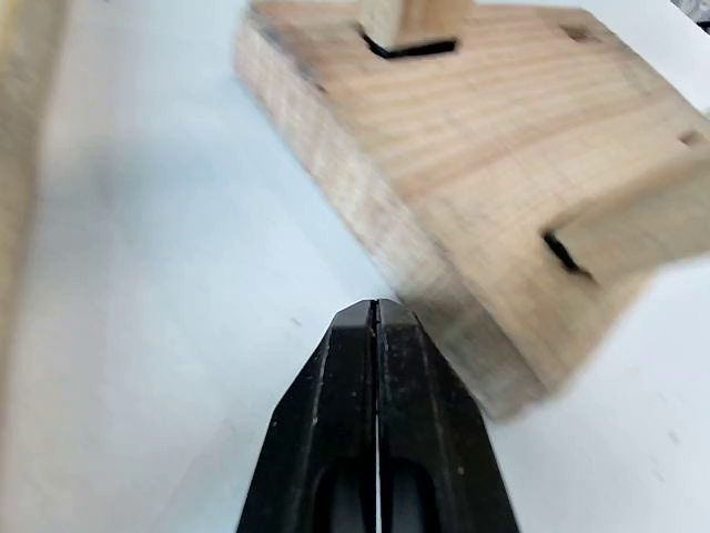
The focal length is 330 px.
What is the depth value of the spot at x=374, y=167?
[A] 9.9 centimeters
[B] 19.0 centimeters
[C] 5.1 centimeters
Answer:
A
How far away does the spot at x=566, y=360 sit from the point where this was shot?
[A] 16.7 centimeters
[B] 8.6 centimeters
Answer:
B
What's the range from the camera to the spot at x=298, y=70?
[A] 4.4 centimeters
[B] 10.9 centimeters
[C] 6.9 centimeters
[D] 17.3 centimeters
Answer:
B
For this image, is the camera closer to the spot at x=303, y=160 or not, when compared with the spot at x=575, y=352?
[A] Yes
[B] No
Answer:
B
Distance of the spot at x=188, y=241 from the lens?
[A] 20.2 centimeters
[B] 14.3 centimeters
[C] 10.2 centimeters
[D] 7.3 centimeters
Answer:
C
